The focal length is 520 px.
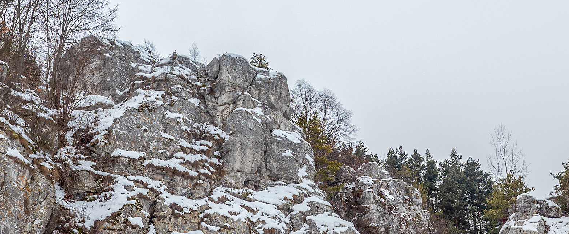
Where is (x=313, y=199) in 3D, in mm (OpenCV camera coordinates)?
(1015, 3142, 19555)

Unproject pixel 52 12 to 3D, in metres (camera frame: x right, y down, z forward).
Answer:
(-10.97, -4.87, 24.07)

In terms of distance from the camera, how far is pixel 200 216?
16.6 meters

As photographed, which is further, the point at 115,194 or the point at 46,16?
the point at 46,16

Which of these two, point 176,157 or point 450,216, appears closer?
point 176,157

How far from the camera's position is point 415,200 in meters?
35.8

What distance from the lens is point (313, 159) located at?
72.0 ft

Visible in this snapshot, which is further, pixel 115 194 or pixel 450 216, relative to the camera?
pixel 450 216

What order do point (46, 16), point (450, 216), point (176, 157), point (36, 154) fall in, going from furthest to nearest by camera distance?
point (450, 216) > point (46, 16) > point (176, 157) > point (36, 154)

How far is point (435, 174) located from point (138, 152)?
105 feet

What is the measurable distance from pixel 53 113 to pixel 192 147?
508 cm

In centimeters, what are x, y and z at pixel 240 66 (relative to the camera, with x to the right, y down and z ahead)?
(-191, -206, 2200)

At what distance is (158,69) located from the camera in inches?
817

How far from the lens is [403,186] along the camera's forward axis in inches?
1398

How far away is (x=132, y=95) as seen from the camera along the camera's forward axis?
65.9 ft

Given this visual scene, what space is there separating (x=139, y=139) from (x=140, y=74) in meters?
4.04

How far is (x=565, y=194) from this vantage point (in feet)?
91.2

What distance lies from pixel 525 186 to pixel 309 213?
20.6m

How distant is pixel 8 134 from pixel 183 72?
8.38m

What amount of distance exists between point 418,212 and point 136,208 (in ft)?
78.2

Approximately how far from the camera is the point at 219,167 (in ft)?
61.6

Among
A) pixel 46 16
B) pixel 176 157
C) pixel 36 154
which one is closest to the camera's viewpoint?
pixel 36 154

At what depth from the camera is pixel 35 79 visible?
68.7ft
